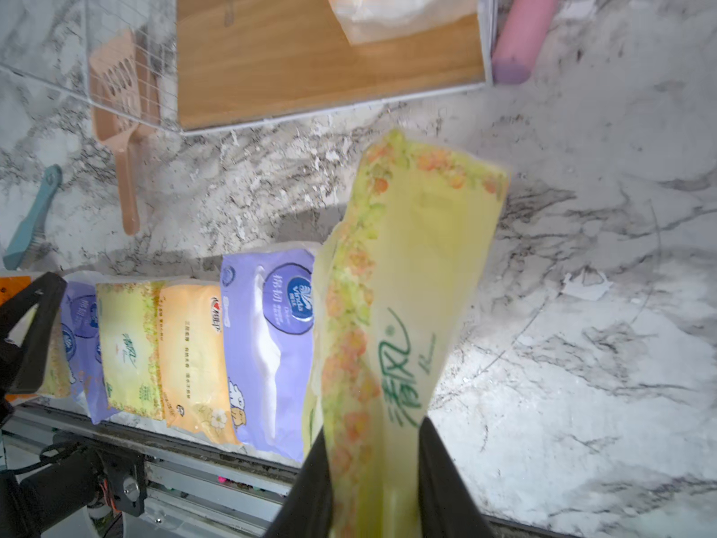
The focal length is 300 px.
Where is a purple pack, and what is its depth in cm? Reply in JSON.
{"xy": [266, 290], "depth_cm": 20.3}
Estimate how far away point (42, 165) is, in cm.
42.9
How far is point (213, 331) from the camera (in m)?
0.253
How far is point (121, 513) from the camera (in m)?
0.373
